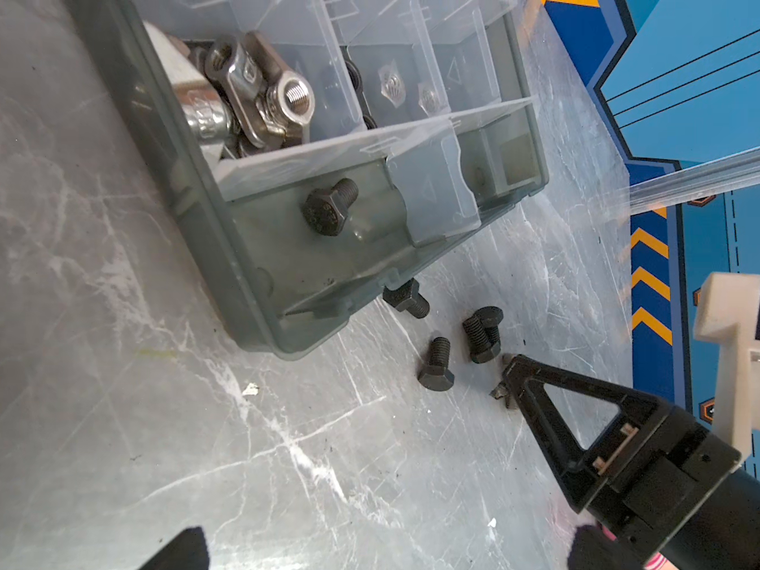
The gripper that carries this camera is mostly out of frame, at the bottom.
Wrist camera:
Which gripper-frame move puts the fingers right at the smoky-grey organizer box at 451,163?
=> Move 0.039 m to the right, 0.070 m up and 0.183 m forward.
From the wrist camera, does the bolt at 436,377 show up left or right of the gripper?
=> Right, I think.
How far does the TCP still need to travel forward to reach the level of the bolt at 436,377?
=> About 0.160 m.
